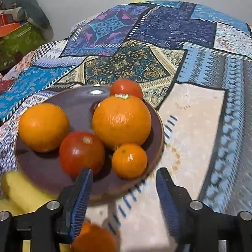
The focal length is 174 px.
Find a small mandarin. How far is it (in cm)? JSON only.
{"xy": [129, 161], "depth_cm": 16.1}
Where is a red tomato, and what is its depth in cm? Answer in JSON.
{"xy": [82, 154], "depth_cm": 15.8}
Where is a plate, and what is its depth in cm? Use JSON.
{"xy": [157, 138], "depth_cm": 20.3}
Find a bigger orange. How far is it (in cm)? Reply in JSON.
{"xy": [122, 124], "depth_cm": 17.6}
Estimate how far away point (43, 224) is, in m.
0.063
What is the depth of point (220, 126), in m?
0.192
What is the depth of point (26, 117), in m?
0.188
